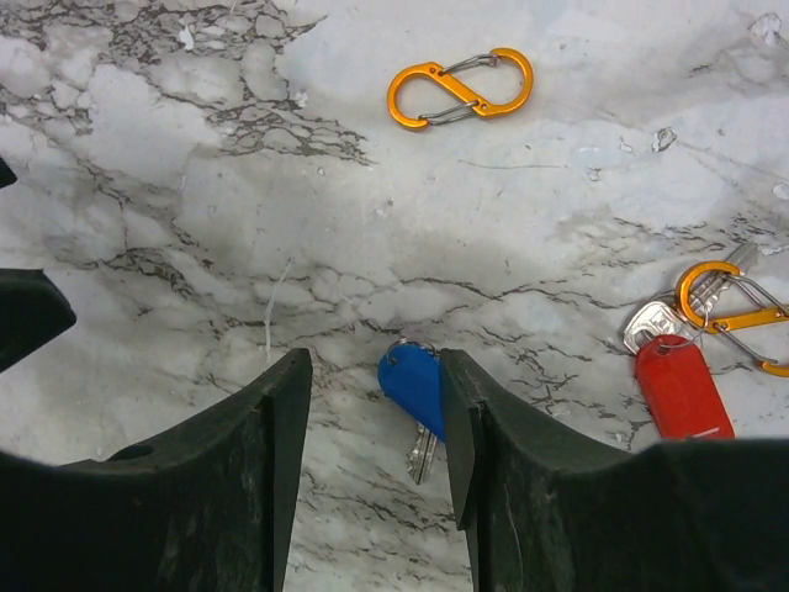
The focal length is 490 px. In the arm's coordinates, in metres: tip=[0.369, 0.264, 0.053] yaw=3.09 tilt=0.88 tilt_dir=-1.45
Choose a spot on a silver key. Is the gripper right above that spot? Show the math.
Silver key: at (421, 456)
Going straight down, the gripper lands at: (394, 346)
Error right in the image ≈ 0.009 m
Error up in the image ≈ -0.044 m
Image right, in the arm's axes = (cos(yaw), sin(yaw)) = (cos(3.09), sin(3.09)) = (-0.999, 0.052)
Image up, in the arm's axes = (-sin(yaw), cos(yaw)) = (-0.052, -0.999)
Move = error right × image right + error up × image up = 0.009 × (-0.999, 0.052) + (-0.044) × (-0.052, -0.999) = (-0.007, 0.044) m
New position = tip + move = (0.369, 0.264) + (-0.007, 0.044) = (0.362, 0.308) m
Distance to move = √((-0.007)² + 0.044²) = 0.045 m
Lined up (within 0.02 m)? 0.045 ≥ 0.02, so no
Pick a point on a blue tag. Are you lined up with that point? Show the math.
Blue tag: at (409, 366)
Going straight down, the gripper lands at: (394, 346)
Error right in the image ≈ 0.006 m
Error up in the image ≈ -0.008 m
Image right, in the arm's axes = (cos(yaw), sin(yaw)) = (cos(3.09), sin(3.09)) = (-0.999, 0.052)
Image up, in the arm's axes = (-sin(yaw), cos(yaw)) = (-0.052, -0.999)
Move = error right × image right + error up × image up = 0.006 × (-0.999, 0.052) + (-0.008) × (-0.052, -0.999) = (-0.006, 0.008) m
New position = tip + move = (0.369, 0.264) + (-0.006, 0.008) = (0.363, 0.272) m
Distance to move = √((-0.006)² + 0.008²) = 0.010 m
Lined up (within 0.02 m)? 0.010 < 0.02, so yes
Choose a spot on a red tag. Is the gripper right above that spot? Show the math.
Red tag: at (678, 385)
Going straight down, the gripper lands at: (394, 346)
Error right in the image ≈ 0.098 m
Error up in the image ≈ -0.012 m
Image right, in the arm's axes = (cos(yaw), sin(yaw)) = (cos(3.09), sin(3.09)) = (-0.999, 0.052)
Image up, in the arm's axes = (-sin(yaw), cos(yaw)) = (-0.052, -0.999)
Move = error right × image right + error up × image up = 0.098 × (-0.999, 0.052) + (-0.012) × (-0.052, -0.999) = (-0.097, 0.017) m
New position = tip + move = (0.369, 0.264) + (-0.097, 0.017) = (0.272, 0.281) m
Distance to move = √((-0.097)² + 0.017²) = 0.098 m
Lined up (within 0.02 m)? 0.098 ≥ 0.02, so no
